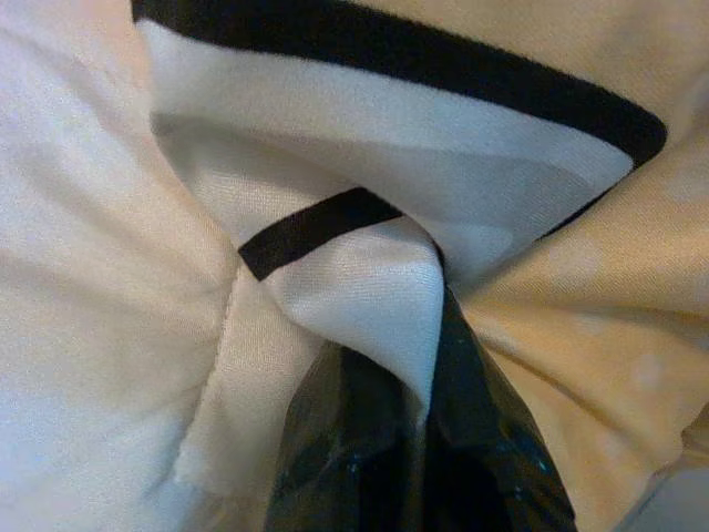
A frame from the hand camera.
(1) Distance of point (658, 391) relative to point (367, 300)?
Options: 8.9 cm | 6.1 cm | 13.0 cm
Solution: 8.9 cm
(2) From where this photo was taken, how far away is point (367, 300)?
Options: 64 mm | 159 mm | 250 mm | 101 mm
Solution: 64 mm
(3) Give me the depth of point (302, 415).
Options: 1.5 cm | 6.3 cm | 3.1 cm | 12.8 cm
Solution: 6.3 cm
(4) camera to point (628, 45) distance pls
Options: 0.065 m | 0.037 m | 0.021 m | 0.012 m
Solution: 0.065 m
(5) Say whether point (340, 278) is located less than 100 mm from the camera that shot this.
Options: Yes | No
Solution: Yes
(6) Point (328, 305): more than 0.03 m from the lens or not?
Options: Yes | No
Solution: Yes
